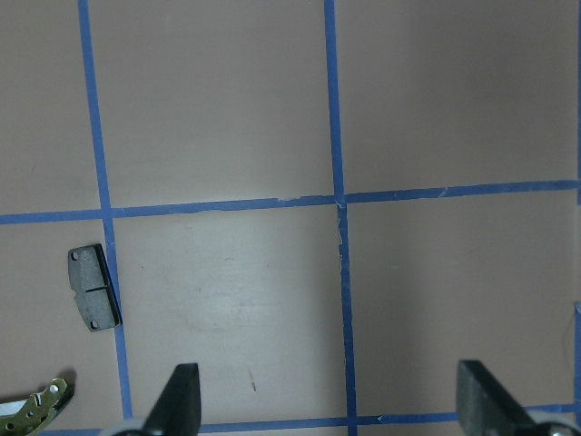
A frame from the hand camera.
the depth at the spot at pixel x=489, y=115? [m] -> 0.416 m.
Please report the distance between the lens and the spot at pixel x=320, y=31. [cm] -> 41.1 cm.
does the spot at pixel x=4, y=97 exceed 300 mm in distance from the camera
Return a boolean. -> True
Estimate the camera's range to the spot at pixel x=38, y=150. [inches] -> 16.9 in.
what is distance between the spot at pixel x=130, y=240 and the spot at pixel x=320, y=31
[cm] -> 28.4 cm.
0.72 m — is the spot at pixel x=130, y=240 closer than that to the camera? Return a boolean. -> True
